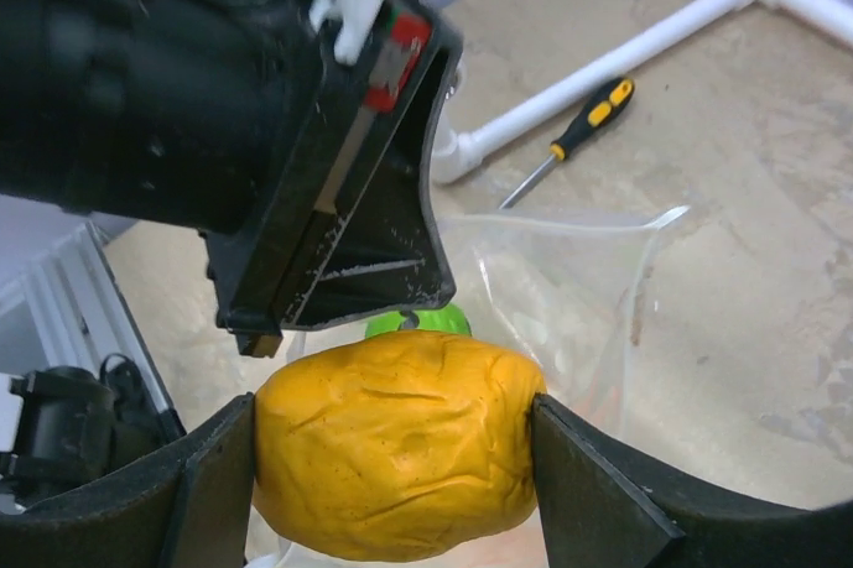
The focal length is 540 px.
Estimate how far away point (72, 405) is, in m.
0.353
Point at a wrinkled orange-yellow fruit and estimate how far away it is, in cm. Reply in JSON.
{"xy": [396, 460], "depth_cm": 11.5}
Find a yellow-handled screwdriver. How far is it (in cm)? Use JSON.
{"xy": [608, 102], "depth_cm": 48.5}
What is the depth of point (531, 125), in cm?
50.9
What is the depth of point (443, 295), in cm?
21.1
